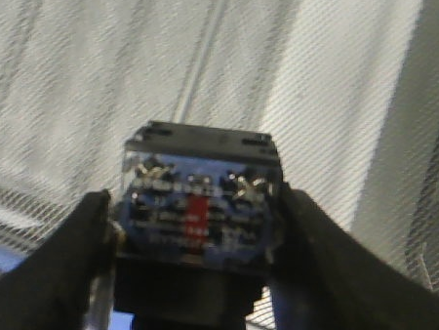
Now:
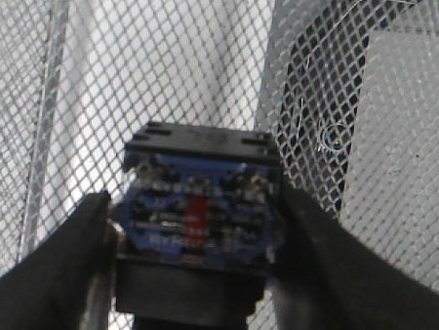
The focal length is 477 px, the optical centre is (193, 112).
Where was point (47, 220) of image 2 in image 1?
hidden
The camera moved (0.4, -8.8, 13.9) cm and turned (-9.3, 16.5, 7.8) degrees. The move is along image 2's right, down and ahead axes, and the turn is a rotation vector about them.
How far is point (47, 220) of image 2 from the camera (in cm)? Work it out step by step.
Match in image 1: hidden, so can't triangulate
Depth by eye ≈ 23.0 cm
